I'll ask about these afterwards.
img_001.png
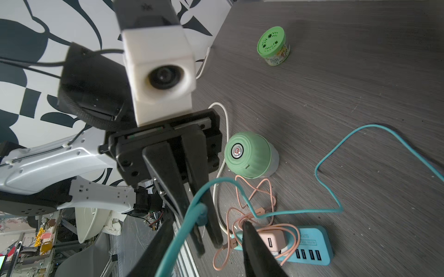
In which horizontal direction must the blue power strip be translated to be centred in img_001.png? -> Left
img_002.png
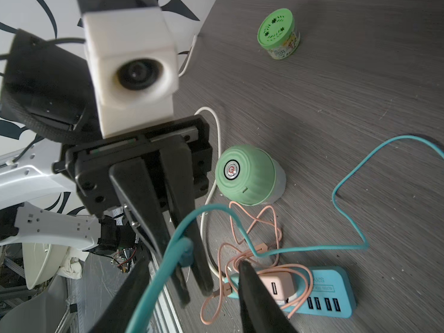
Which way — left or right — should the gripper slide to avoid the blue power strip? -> Left
